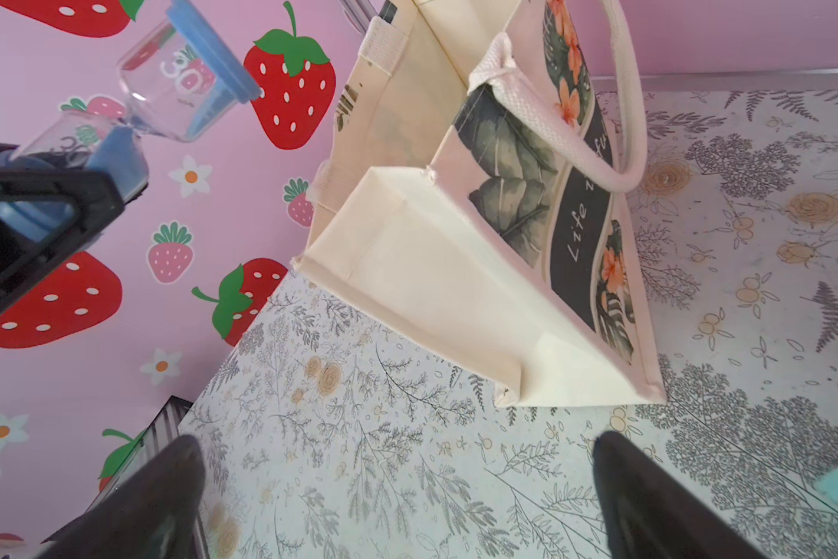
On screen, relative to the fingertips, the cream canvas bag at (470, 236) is higher.
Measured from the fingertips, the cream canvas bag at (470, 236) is 117 mm away.
